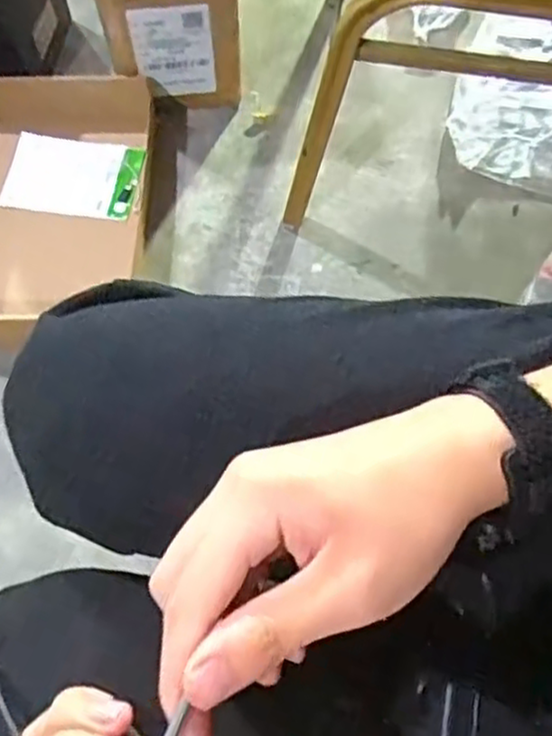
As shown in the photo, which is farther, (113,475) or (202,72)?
(202,72)

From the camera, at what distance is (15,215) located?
950 millimetres

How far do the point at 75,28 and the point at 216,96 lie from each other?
0.864 ft

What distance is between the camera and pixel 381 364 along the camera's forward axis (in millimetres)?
334

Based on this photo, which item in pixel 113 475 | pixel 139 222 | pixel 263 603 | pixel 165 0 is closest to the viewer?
pixel 263 603

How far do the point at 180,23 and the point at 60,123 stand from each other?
0.832ft

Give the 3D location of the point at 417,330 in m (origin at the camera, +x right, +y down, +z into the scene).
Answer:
(0.069, -0.020, 0.354)

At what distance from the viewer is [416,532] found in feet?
0.805

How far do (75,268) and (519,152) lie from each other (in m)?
0.640

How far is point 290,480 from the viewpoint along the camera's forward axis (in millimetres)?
241

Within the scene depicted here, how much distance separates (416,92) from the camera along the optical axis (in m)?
1.005

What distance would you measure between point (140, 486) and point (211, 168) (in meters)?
0.756

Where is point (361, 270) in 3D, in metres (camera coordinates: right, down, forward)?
(0.113, -0.132, 0.951)

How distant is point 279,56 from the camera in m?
1.095

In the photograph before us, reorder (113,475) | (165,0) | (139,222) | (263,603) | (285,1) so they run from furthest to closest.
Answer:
(285,1)
(139,222)
(165,0)
(113,475)
(263,603)

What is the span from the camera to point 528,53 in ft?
3.469

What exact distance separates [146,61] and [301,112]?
23.3 centimetres

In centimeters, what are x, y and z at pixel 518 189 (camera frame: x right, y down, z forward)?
(33.8, -25.3, 99.9)

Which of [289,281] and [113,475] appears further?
[289,281]

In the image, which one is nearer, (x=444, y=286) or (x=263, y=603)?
(x=263, y=603)

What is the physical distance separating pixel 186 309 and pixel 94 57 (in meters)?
0.895

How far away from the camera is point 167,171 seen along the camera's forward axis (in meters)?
0.980

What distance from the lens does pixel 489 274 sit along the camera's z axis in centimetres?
97.3
